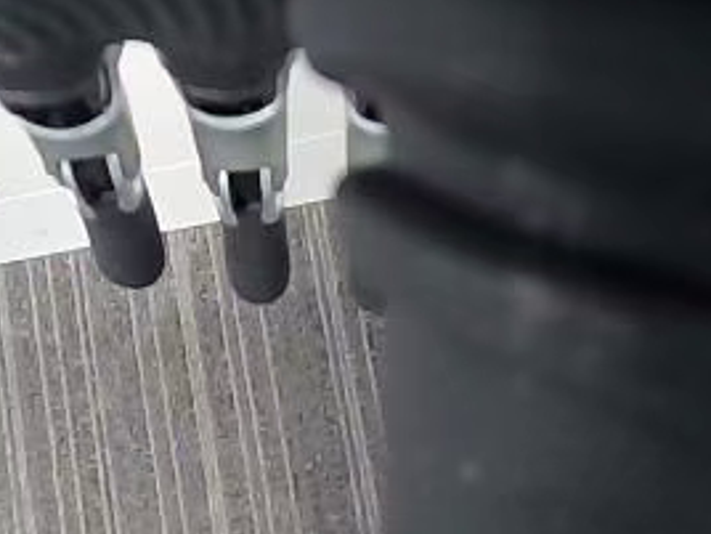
The z-distance from the camera to the spot at pixel column 322, row 320 is sixty-three centimetres.
The spot at pixel column 33, row 259 appears at a camera distance of sixty-seven centimetres.
The camera is separated from the spot at pixel column 202, row 22 by ten centimetres.
The depth at the spot at pixel column 216, row 320 is sixty-four centimetres.
